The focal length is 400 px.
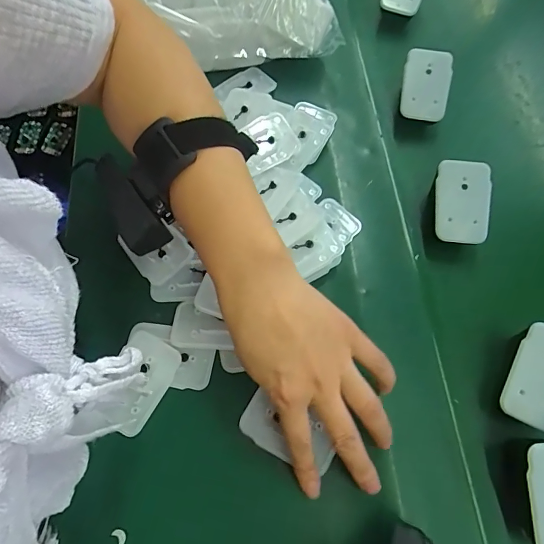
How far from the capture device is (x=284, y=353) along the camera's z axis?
244 mm

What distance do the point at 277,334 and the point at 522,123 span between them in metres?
0.34

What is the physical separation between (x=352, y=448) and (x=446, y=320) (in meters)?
0.14

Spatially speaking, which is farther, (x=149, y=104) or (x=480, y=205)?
(x=480, y=205)

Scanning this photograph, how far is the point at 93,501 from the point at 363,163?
34.1 centimetres

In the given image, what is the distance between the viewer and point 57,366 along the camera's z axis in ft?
0.57

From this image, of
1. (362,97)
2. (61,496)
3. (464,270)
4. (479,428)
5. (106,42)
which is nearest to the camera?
(61,496)

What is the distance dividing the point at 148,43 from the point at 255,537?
1.096 ft

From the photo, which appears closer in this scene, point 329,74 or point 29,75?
point 29,75

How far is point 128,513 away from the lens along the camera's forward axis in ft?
0.91

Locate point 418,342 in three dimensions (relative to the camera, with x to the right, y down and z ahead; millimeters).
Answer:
(117, 56, 322)

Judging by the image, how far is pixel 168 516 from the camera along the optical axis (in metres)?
0.28

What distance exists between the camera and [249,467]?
28.7cm

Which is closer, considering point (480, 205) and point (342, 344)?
point (342, 344)

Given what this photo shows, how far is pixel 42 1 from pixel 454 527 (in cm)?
43.8

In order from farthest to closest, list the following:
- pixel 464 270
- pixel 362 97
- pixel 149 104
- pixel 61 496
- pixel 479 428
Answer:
pixel 362 97
pixel 464 270
pixel 479 428
pixel 149 104
pixel 61 496

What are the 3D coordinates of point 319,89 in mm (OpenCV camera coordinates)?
(48, -184, 403)

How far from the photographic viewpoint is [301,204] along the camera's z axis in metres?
0.34

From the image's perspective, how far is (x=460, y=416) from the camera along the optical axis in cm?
31.3

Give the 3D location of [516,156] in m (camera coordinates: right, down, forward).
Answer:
(0.227, -0.108, 0.373)

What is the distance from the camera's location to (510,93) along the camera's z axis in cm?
39.5

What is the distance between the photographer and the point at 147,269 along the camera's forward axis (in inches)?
12.99

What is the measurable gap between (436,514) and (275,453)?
0.482 feet
